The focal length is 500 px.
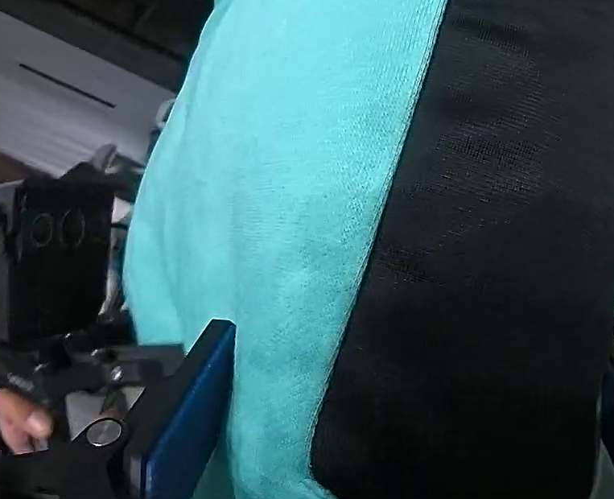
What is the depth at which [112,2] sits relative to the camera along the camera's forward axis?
198.1cm

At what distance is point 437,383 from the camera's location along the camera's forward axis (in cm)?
8.8

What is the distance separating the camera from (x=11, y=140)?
250.7 centimetres

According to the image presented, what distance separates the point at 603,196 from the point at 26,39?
9.522 feet

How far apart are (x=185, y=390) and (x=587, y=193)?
0.092 meters

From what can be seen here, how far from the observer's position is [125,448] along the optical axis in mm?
80

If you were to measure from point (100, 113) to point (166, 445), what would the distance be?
3.097 metres

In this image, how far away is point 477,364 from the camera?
0.087 m

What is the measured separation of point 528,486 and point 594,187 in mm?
64

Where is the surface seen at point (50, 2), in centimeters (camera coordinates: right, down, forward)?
(-134.0, -113.2, 199.7)

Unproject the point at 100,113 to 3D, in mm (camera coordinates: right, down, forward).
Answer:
(-1300, -779, 2778)

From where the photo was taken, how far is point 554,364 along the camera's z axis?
0.085 m

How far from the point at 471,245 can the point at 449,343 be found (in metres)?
0.019

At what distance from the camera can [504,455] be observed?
83 millimetres

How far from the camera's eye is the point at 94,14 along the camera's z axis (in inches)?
81.83

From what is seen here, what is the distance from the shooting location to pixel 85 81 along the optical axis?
255.3 cm

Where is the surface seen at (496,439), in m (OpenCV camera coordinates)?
(0.034, 0.037, 0.084)
